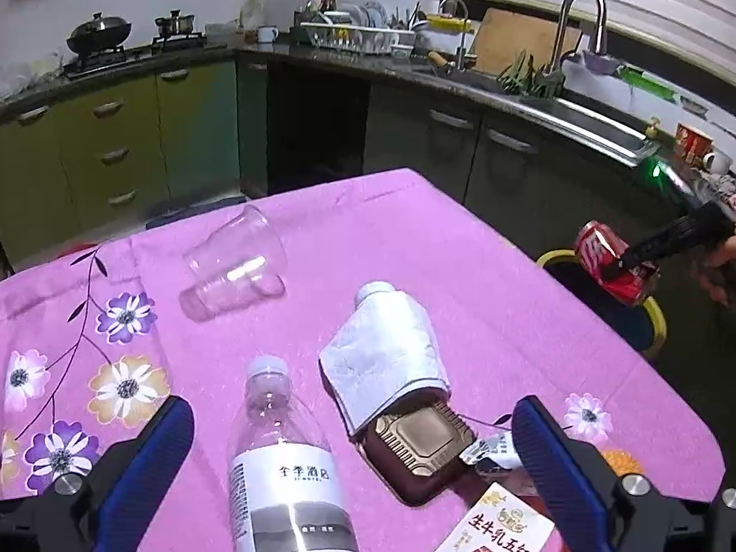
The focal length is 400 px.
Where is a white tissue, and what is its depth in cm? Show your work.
Pixel: (382, 356)
Opposite edges: (324, 374), (432, 330)
Size in pixels = sqrt((432 - 324)^2 + (374 - 330)^2) = 117 px
True size ≈ 8.9 cm
Distance = focal length * true size / size in pixels = 400 * 8.9 / 117 = 30.4 cm
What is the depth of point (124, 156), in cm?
149.1
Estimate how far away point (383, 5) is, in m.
1.522
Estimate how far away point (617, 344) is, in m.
0.366
